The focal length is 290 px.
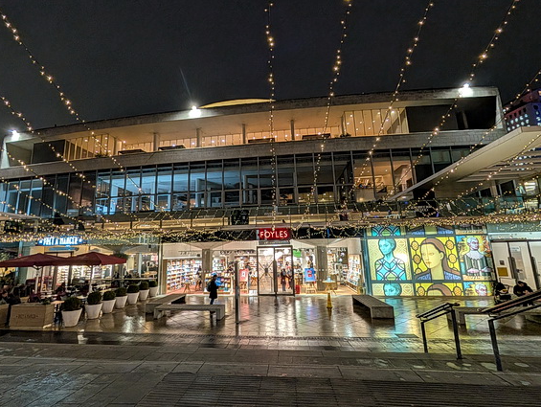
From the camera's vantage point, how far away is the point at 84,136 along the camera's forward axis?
2058 cm

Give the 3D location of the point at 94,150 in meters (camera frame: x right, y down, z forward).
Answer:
(-13.31, -3.98, 20.52)

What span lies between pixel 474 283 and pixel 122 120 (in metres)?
23.7

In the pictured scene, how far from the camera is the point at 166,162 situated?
19020 mm

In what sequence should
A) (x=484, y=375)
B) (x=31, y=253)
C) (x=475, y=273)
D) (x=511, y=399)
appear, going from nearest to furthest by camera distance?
(x=511, y=399) → (x=484, y=375) → (x=475, y=273) → (x=31, y=253)

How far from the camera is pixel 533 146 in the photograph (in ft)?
32.3

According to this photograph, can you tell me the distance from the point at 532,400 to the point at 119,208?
20192 mm

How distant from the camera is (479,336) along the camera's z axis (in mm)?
8168

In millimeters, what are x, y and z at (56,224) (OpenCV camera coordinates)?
(-14321, 1389, 17984)

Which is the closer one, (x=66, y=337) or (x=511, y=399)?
(x=511, y=399)

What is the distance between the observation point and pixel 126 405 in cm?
396

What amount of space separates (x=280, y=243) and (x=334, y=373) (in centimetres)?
1165

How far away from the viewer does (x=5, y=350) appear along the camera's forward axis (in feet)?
21.6

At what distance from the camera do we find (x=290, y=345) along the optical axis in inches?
287

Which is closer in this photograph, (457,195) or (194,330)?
(194,330)

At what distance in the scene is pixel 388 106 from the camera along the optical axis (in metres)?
19.2

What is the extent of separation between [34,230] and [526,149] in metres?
25.4

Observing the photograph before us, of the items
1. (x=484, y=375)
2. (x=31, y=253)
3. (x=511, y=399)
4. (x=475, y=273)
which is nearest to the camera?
(x=511, y=399)

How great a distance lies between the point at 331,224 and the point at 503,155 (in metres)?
7.63

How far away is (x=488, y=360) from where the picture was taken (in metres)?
6.23

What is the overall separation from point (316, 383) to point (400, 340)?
395 centimetres

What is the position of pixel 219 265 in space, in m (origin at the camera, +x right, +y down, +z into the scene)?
(-3.24, 3.87, 17.72)

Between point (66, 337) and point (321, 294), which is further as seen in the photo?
point (321, 294)
